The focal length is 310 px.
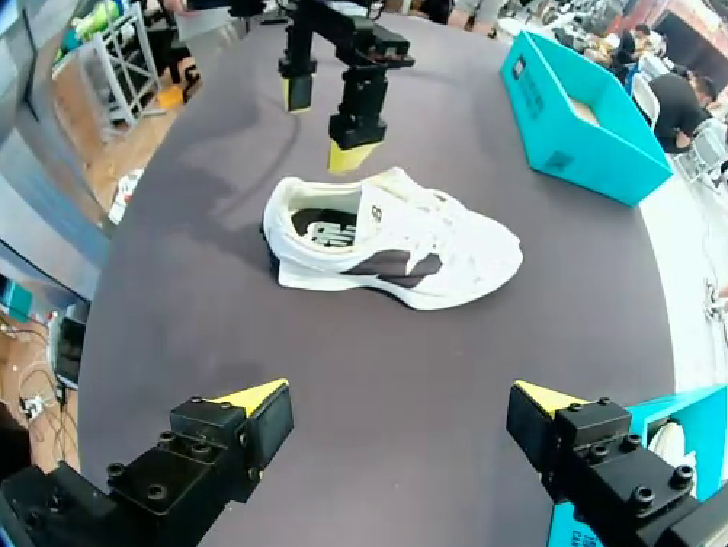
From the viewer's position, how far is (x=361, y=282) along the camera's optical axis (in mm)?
345

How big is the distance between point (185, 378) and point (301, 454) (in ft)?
0.50

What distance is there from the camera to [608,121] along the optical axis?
1.706 feet

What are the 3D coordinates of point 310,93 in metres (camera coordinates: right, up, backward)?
(-0.050, 0.151, -0.225)

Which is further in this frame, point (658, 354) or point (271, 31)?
point (271, 31)

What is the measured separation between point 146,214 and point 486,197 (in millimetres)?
503

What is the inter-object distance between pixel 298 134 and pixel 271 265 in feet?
0.71

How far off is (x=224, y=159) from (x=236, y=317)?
24.1cm

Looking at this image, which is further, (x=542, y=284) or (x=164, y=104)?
(x=164, y=104)

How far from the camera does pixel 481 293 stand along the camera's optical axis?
1.057 feet

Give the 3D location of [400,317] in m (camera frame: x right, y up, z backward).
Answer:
(0.040, -0.050, -0.337)

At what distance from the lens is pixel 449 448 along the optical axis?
0.28 m

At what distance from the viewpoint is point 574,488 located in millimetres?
48

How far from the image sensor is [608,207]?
17.67 inches

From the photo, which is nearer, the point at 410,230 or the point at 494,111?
the point at 410,230

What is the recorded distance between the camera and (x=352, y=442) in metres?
0.28

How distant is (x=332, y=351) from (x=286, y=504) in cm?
18.1

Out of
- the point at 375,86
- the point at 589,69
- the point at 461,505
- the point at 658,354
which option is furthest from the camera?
the point at 589,69

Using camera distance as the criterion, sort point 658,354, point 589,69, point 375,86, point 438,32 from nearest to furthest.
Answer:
point 375,86
point 658,354
point 589,69
point 438,32

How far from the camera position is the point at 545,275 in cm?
37.5

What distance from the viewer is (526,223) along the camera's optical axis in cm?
40.6

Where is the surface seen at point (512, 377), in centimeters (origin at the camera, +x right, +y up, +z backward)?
(17.4, -12.6, -32.0)

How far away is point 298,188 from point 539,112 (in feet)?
1.44
